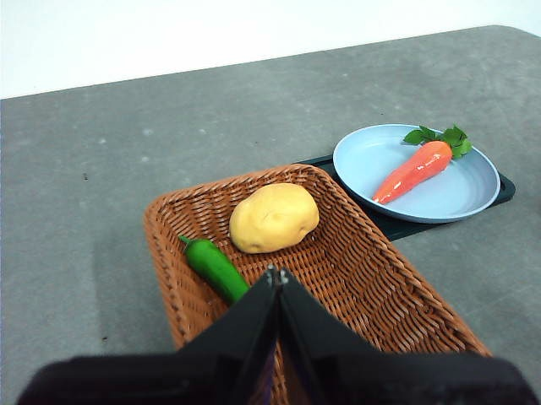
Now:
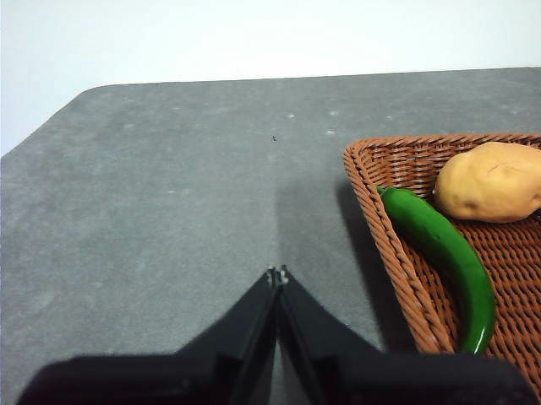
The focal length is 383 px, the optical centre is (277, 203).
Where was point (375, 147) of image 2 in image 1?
[175, 201]
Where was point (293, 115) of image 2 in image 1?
[105, 139]
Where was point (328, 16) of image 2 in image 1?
[124, 18]
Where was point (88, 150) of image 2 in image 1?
out of view
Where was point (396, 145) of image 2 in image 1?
[194, 195]
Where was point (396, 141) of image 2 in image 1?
[193, 191]
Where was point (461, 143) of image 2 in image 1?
[248, 182]
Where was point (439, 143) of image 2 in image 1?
[231, 186]
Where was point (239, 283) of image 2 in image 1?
hidden
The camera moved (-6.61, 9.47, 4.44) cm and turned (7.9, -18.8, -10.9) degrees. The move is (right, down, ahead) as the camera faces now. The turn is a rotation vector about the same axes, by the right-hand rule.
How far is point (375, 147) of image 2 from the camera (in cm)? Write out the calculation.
Same point in image 1: (175, 201)
Lens distortion: small
Without the rotation = (175, 201) rotated by (-7.9, 18.8, 10.9) degrees = (299, 246)
Shift in y = 246 − 147 = 99 px
Pixels from centre = 246 − 203 = 43 px
Depth = (focal length × move down − pixels from centre × move ahead) / shift = (383 × 9.47 − 43 × 4.44) / 99 = (3627.01 − 190.92) / 99 = 3436.09 / 99 = 34.7 cm
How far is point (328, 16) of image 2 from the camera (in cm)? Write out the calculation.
Same point in image 1: (124, 18)
Lens distortion: small
Without the rotation = (124, 18) rotated by (-7.9, 18.8, 10.9) degrees = (289, 77)
Shift in y = 77 − 16 = 61 px
Pixels from centre = 77 − 203 = -126 px
Depth = (focal length × move down − pixels from centre × move ahead) / shift = (383 × 9.47 − (-126) × 4.44) / 61 = (3627.01 − (-559.44)) / 61 = 4186.45 / 61 = 68.6 cm
